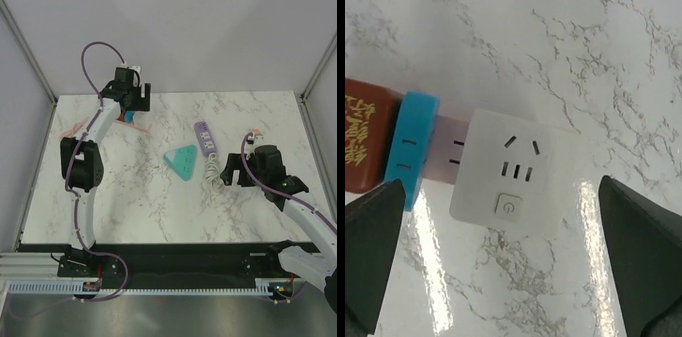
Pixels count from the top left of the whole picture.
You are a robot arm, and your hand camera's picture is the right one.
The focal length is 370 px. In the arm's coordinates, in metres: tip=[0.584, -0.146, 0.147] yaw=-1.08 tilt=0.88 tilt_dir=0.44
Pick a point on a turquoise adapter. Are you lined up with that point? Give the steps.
Turquoise adapter: at (409, 148)
Where the gripper would land, going straight down: (496, 176)
Offset right in the picture ~ -0.044 m
Offset up in the picture ~ 0.016 m
Picture right, in the arm's axes = (cos(yaw), sin(yaw)) = (cos(-1.08), sin(-1.08)) = (0.471, -0.882)
Picture up, in the arm's axes = (-sin(yaw), cos(yaw)) = (0.882, 0.471)
Move = offset right * picture right + offset up * picture up = -0.044 * (0.471, -0.882) + 0.016 * (0.882, 0.471) = (-0.007, 0.046) m
Target = tip + move = (0.584, -0.146) + (-0.007, 0.046) = (0.577, -0.100) m
Distance to move = sqrt((-0.007)**2 + 0.046**2) = 0.047 m
Lined up (within 0.02 m)? 0.047 >= 0.02, so no
